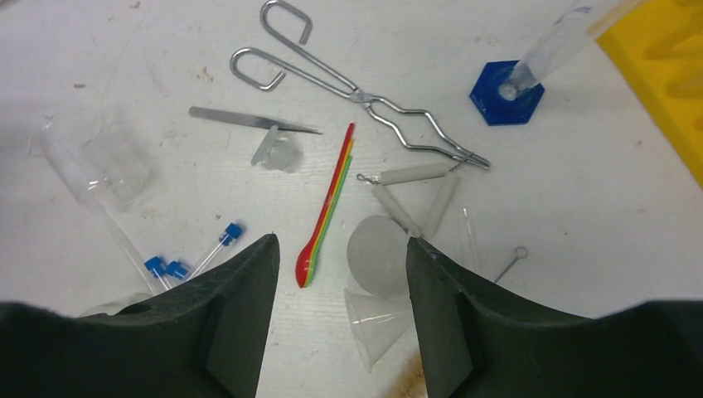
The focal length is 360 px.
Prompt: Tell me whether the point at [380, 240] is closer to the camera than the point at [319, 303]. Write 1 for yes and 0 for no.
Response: 1

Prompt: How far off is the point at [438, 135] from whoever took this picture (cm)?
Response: The depth is 29.6 cm.

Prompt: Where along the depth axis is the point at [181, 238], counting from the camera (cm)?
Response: That's 32.3 cm.

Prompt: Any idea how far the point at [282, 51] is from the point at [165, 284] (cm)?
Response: It comes to 23.3 cm.

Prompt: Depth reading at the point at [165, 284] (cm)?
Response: Estimated at 32.3 cm.

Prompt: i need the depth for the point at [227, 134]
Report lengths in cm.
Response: Maybe 31.9 cm.

